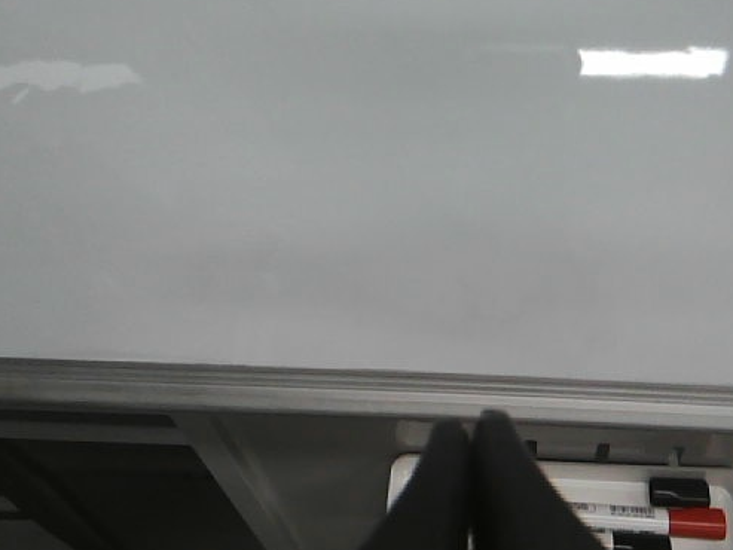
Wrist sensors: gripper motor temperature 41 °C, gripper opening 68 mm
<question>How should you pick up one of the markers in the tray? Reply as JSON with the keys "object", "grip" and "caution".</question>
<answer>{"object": "marker", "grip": "close gently around the middle of the barrel", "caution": "avoid pulling on the cap so it doesn't come off"}</answer>
<question>I need the approach-axis distance from the fingertips to the red-capped marker located at column 669, row 521. Use mm. Just the number.</question>
<answer>223</answer>
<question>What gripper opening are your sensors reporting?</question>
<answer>68 mm</answer>
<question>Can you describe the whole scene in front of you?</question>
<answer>A glossy, pale panel with nothing written on it fills most of my view, with a bright light reflected near its top right. Along its lower edge runs a metal rim, and below that, at the lower right, a white tray holds markers. My dark gripper fingers are in front of part of the tray, and the lower left is mostly in shadow.</answer>
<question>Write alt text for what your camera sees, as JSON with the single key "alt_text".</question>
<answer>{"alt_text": "A blank, glossy white panel with a metal edge, and a white tray of capped markers partly hidden behind dark gripper fingers."}</answer>
